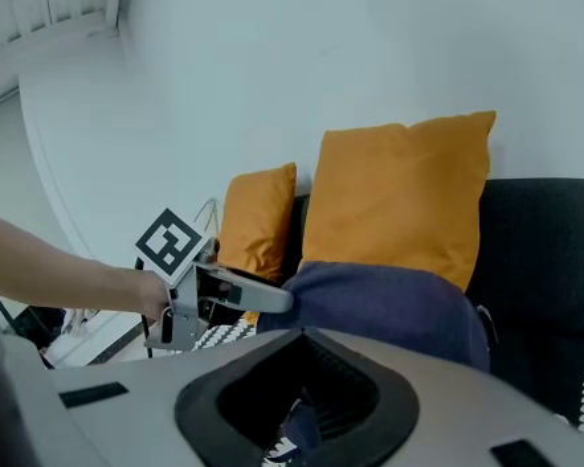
What's the camera depth reading for the surface at (x=307, y=237) in centimetres? Leave out the unit. 45.9
Which is further into the scene, the surface at (x=448, y=191) or the surface at (x=159, y=101)? surface at (x=159, y=101)
Figure out whether the surface at (x=172, y=156) or the surface at (x=449, y=180) is nearer the camera. surface at (x=449, y=180)
How far would I have to move to get from the surface at (x=449, y=180) to the surface at (x=380, y=87) in a straight line in centimetres? Leave out the unit. 29.2
